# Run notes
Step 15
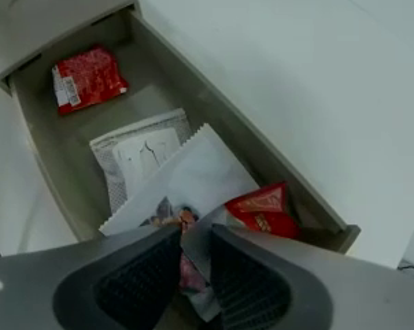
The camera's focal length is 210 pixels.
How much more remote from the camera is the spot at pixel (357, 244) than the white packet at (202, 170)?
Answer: I'd say 3.2 centimetres.
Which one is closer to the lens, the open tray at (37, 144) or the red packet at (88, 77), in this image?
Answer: The open tray is in front.
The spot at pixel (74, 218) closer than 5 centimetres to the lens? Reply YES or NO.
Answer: NO
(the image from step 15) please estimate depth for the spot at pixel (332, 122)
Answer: Looks like 17.3 centimetres.
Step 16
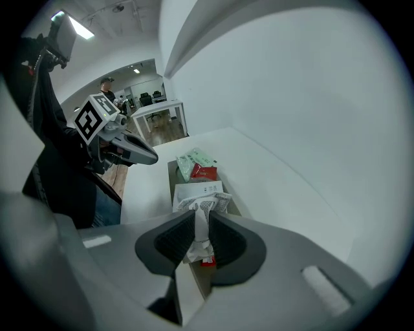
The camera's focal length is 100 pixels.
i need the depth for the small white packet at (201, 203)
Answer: Estimated at 11.1 centimetres.
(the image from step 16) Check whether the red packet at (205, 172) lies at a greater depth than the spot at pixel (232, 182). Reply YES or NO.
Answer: NO
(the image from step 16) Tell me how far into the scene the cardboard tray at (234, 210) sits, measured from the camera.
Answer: 16.5 centimetres or so.
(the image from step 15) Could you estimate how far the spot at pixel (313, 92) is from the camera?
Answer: Estimated at 17.9 centimetres.
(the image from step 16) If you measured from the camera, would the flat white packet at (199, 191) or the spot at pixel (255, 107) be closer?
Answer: That's the flat white packet at (199, 191).
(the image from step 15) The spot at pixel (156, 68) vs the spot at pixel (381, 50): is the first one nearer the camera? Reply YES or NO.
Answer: YES
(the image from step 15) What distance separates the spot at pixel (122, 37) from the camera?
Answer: Approximately 15.6 centimetres.
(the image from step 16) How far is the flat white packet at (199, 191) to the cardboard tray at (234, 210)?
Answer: Somewhere around 7.6 centimetres.
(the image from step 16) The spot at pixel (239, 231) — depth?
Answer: Around 6.1 centimetres.
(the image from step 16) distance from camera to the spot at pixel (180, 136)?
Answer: Its depth is about 215.6 centimetres.
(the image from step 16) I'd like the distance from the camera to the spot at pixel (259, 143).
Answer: Looks like 43.2 centimetres.
